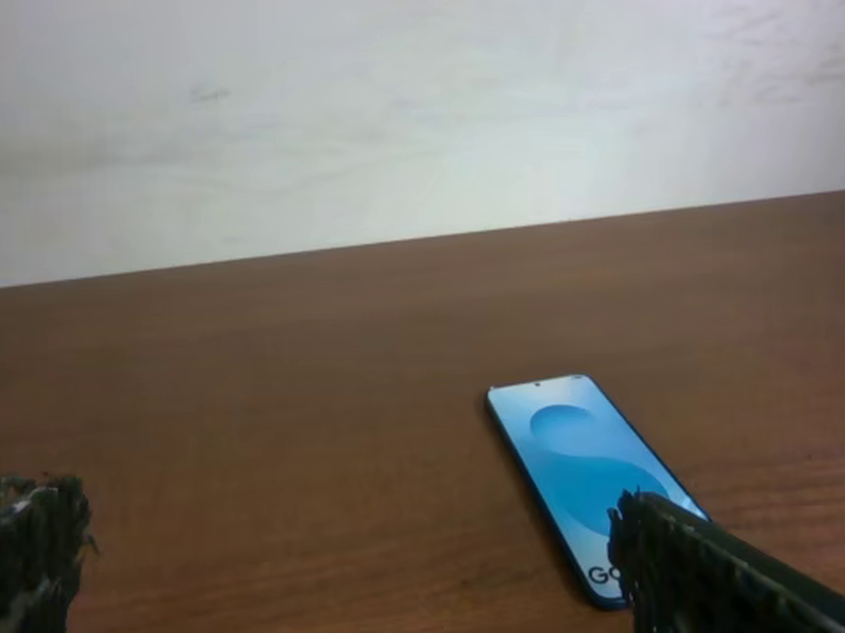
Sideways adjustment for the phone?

right: 12.8cm

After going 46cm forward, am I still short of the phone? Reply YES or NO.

NO

